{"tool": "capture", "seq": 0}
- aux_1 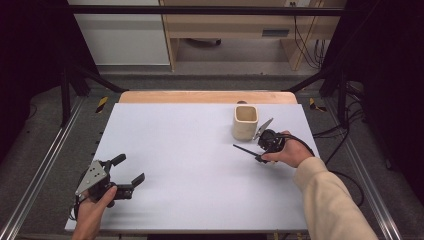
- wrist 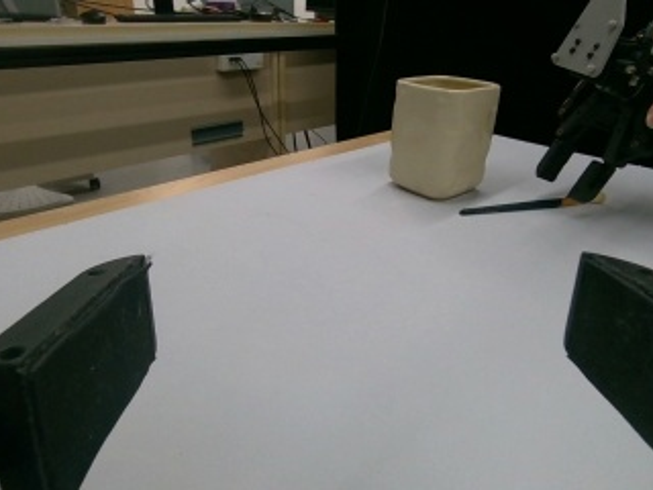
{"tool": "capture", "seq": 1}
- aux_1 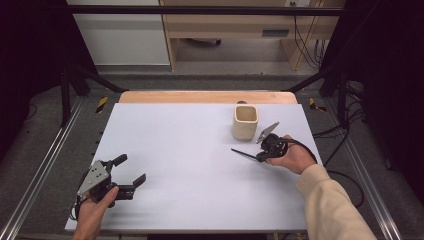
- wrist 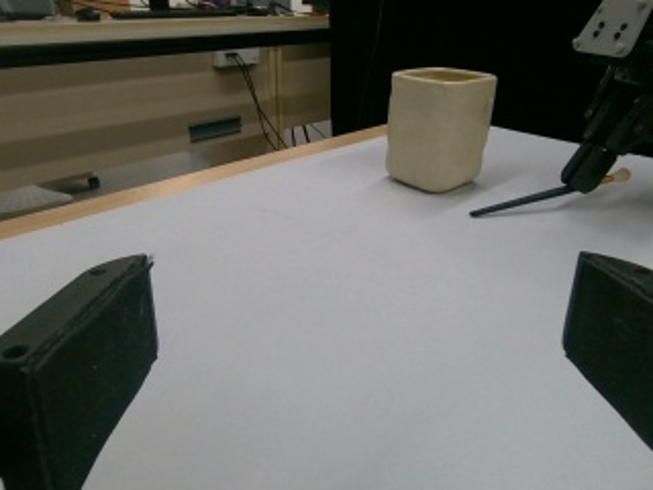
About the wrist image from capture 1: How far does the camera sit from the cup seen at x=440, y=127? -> ~0.406 metres.
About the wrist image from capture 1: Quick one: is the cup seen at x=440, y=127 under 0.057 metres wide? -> No.
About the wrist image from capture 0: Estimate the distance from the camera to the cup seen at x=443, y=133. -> ~0.409 metres.
